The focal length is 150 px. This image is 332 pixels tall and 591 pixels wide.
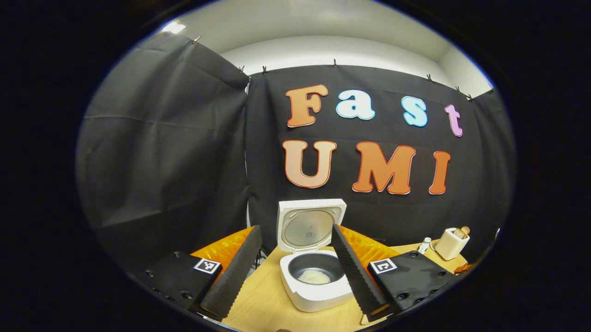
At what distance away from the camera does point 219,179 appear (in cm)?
73.6

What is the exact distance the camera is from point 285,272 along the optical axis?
37.0cm

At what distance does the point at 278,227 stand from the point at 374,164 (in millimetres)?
586

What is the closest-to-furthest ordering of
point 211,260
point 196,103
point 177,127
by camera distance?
1. point 211,260
2. point 177,127
3. point 196,103

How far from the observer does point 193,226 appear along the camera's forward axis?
1.731 ft

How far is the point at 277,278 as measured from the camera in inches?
18.22

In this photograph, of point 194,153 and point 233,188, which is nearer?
point 194,153

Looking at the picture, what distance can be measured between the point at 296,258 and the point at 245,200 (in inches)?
24.61

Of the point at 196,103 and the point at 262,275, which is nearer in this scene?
the point at 262,275

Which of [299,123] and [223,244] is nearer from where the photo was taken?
[223,244]

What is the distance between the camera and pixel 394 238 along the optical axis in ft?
2.135

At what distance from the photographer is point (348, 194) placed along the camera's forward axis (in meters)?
0.750

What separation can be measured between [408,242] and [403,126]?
0.829 meters

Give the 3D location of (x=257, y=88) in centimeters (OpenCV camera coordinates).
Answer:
(-29.5, -68.2, 94.5)

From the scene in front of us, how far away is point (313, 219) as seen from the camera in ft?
1.499

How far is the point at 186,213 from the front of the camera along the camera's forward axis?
0.504m

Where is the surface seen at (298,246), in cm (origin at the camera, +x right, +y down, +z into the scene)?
(0.9, 33.2, 48.0)

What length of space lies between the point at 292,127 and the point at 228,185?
1.839 feet

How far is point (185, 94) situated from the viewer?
18.72 inches

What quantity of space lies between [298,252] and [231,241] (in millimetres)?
484

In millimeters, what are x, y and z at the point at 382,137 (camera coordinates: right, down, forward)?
(467, -186, 691)

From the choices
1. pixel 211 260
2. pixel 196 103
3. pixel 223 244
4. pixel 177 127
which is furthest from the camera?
pixel 196 103

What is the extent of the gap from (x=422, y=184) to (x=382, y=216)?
1.052 ft
